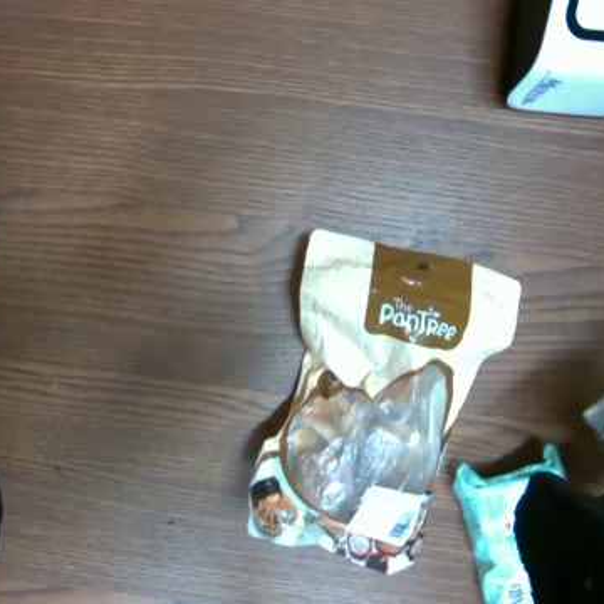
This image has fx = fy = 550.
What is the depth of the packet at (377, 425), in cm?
37.3
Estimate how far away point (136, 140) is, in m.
0.392
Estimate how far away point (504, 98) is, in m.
0.392
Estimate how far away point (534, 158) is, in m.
0.394
